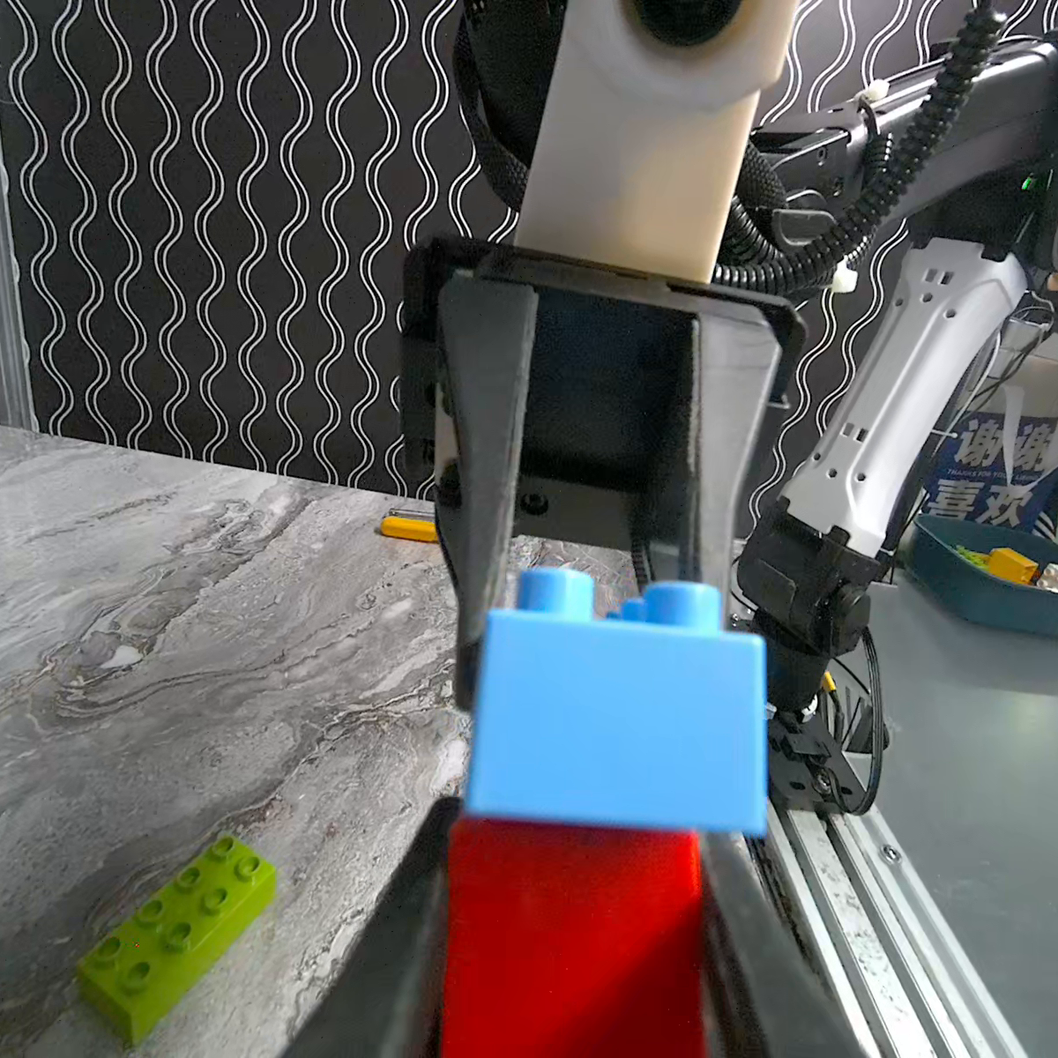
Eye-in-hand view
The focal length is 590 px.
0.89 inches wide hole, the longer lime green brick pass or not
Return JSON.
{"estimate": false}
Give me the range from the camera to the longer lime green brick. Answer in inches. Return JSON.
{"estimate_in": 9.0}
